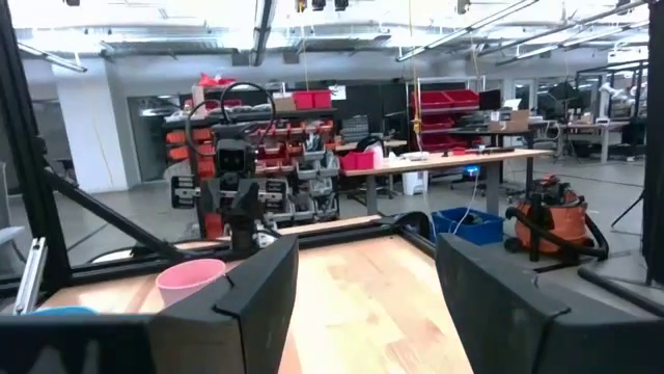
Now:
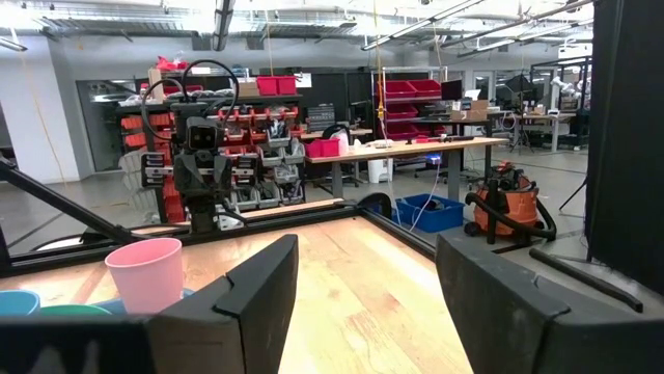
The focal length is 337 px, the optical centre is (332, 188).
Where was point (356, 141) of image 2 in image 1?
[391, 154]
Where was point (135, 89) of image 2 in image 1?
[179, 104]
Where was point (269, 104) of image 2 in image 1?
[304, 118]
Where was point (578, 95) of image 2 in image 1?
[631, 101]
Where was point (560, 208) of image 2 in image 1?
[613, 224]
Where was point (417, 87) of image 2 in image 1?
[453, 98]
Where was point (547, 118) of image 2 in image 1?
[595, 127]
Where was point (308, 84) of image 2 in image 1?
[343, 96]
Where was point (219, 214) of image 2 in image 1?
[258, 231]
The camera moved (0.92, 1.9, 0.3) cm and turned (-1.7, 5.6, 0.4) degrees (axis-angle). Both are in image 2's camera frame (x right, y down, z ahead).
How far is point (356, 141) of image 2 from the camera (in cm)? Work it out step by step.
In image 1: (391, 154)
Lens distortion: small
With the camera's turn undone = (391, 154) rotated by (1.7, -5.6, -0.4) degrees = (357, 144)
Parallax in y = 144 - 141 = 3 px, too small to triangulate
Depth ~ 268.8 cm
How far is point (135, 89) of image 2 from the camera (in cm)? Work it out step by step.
In image 1: (179, 104)
Lens distortion: small
With the camera's turn undone = (179, 104) rotated by (1.7, -5.6, -0.4) degrees = (135, 90)
Parallax in y = 90 - 89 = 1 px, too small to triangulate
Depth ~ 517.5 cm
